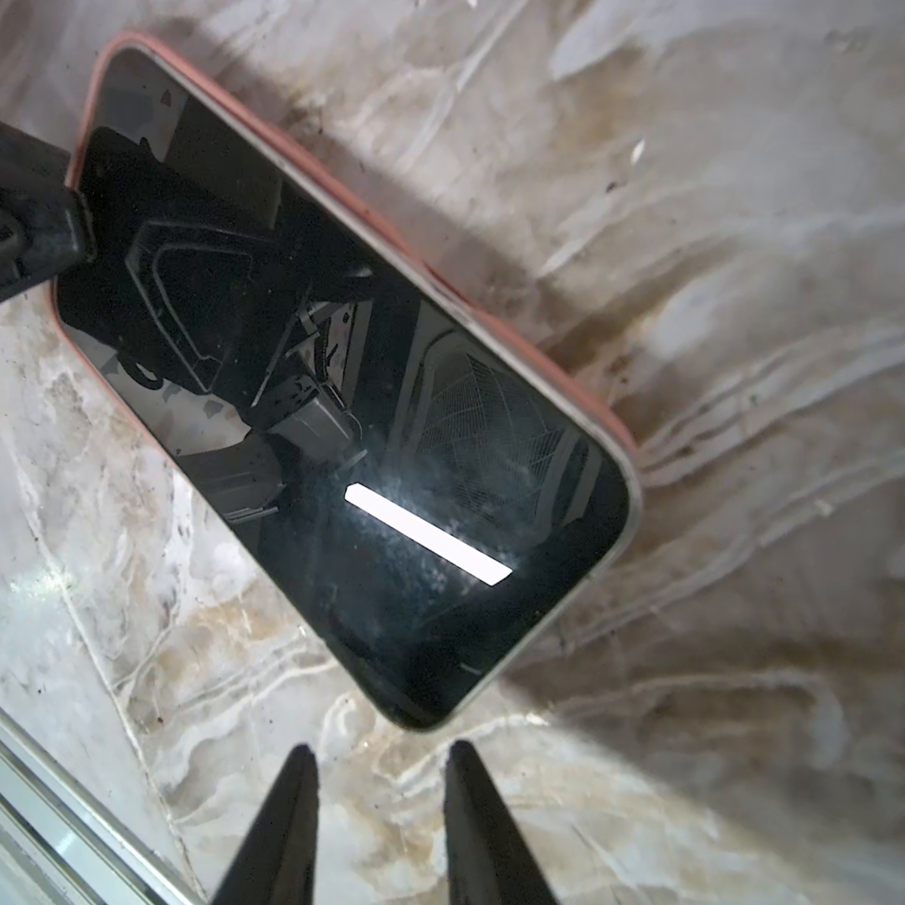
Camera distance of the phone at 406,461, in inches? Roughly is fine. 4 in
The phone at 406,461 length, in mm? 145 mm
